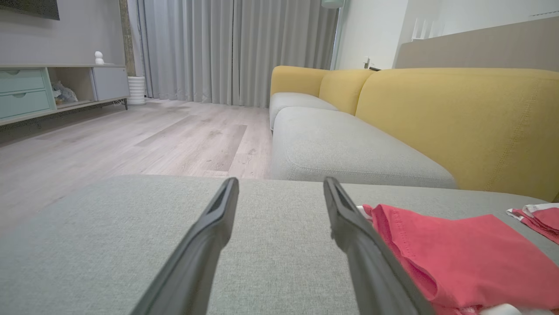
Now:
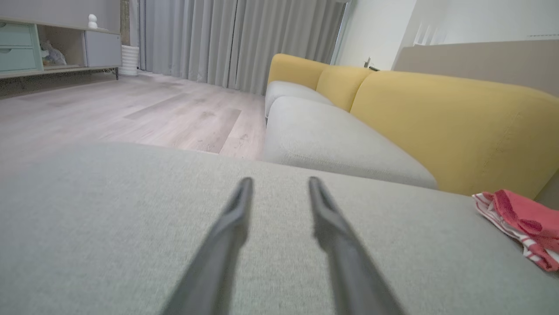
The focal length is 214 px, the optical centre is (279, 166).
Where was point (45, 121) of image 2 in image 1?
[60, 157]
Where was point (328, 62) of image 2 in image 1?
[328, 68]
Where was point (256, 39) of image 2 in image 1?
[254, 55]
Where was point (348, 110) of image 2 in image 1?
[353, 113]
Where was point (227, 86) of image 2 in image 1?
[231, 103]
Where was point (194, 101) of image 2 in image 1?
[200, 122]
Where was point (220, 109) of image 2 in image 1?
[226, 127]
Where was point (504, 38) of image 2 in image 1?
[505, 21]
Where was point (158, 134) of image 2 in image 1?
[168, 159]
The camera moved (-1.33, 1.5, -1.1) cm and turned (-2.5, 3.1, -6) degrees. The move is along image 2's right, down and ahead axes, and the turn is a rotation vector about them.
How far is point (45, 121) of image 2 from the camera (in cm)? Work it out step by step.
Same point in image 1: (60, 157)
Lens distortion: too large to triangulate
Depth by eye: about 114.5 cm
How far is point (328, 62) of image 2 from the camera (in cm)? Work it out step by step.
Same point in image 1: (328, 68)
Lens distortion: small
Without the rotation = (328, 68) rotated by (2.5, -3.1, 6) degrees = (327, 63)
Parallax in x = 327 - 328 = -1 px, too small to triangulate
Depth by eye: about 342.6 cm
